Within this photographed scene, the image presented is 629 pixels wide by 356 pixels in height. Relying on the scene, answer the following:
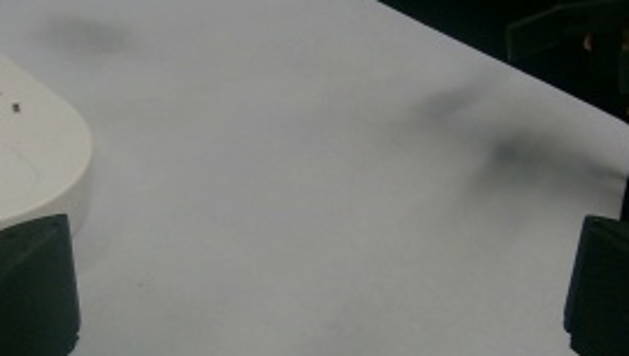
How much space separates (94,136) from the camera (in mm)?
245

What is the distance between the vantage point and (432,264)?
25.7cm

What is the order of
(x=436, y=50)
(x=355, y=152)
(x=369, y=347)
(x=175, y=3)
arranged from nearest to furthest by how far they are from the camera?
1. (x=369, y=347)
2. (x=355, y=152)
3. (x=175, y=3)
4. (x=436, y=50)

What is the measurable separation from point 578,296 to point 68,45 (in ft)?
1.040

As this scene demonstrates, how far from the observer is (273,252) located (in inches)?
8.81

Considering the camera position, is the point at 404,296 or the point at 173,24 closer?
the point at 404,296

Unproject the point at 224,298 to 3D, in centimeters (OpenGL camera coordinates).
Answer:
(-3.5, -4.8, -19.4)

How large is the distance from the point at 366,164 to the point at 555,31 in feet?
0.518

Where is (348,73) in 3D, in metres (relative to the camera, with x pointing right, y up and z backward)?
(0.026, 0.085, -0.417)

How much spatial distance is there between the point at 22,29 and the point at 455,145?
0.992 feet

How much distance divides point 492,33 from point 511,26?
0.400 m

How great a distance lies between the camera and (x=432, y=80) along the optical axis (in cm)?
46.6

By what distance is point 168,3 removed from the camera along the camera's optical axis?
0.411 meters

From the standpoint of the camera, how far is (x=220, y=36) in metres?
0.392

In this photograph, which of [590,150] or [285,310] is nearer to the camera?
[285,310]

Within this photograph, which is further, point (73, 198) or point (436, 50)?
point (436, 50)

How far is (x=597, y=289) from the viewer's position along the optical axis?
71mm

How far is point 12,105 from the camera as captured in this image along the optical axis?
19.6 cm

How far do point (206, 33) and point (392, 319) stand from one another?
0.268m

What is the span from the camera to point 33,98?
204mm

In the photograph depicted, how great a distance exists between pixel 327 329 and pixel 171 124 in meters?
0.145

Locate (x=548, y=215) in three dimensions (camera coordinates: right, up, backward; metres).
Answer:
(0.151, -0.025, -0.340)

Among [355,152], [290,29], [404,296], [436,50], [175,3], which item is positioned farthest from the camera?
[436,50]
